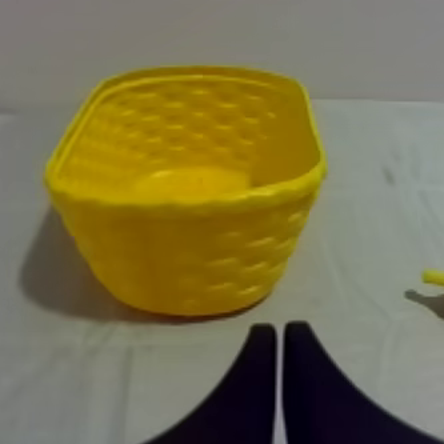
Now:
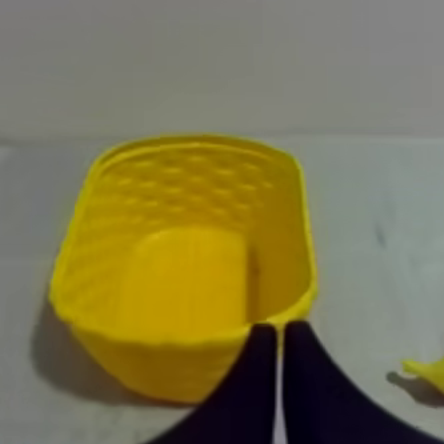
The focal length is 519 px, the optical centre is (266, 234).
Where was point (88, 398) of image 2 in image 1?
[78, 317]
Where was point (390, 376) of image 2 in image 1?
[408, 294]
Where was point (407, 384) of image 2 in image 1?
[427, 301]
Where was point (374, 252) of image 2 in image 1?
[382, 189]
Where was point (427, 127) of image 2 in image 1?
[427, 92]
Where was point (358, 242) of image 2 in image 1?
[364, 180]
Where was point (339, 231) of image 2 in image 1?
[345, 172]
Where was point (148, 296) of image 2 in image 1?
hidden
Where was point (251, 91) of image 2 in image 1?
[252, 55]
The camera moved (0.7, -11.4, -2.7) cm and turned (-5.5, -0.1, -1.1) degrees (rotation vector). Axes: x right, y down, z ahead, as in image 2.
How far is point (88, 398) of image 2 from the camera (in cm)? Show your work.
In image 1: (78, 317)
Lens distortion: too large to triangulate
Estimated depth ≈ 40.4 cm
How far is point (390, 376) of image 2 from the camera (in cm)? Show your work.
In image 1: (408, 294)
Lens distortion: too large to triangulate
Estimated depth ≈ 43.4 cm
